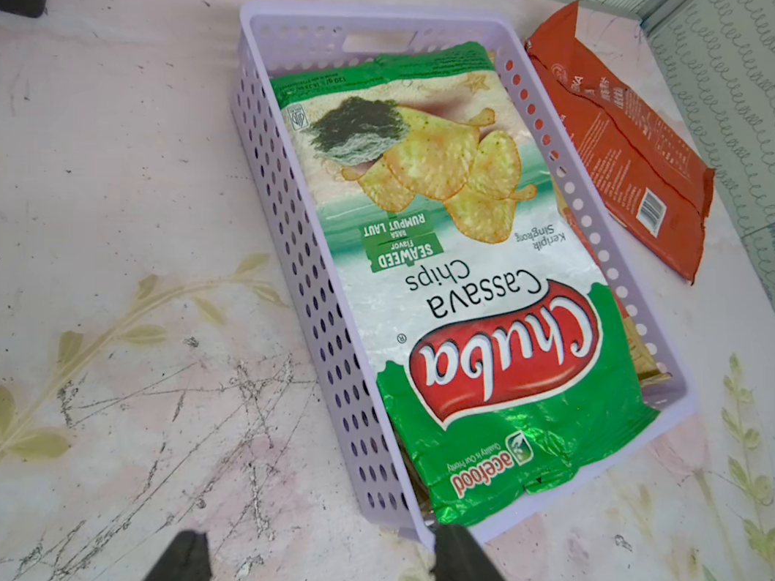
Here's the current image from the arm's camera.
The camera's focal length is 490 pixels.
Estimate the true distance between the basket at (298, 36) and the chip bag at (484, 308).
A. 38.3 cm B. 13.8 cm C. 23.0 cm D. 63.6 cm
C
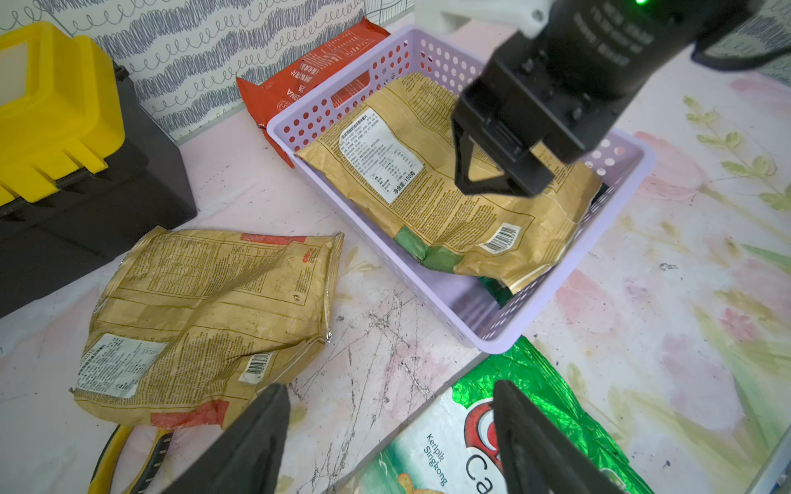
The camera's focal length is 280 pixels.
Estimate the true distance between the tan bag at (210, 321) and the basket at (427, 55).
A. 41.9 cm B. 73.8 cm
A
